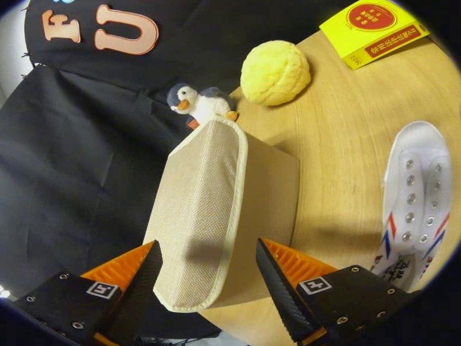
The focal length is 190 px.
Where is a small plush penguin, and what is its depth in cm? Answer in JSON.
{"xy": [207, 104], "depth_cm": 53.7}
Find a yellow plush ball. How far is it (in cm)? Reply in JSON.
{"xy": [276, 75], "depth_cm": 29.6}
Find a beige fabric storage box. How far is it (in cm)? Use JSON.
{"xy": [227, 193], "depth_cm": 19.4}
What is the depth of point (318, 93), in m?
0.293
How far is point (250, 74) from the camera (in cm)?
32.8
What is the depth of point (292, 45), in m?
0.278
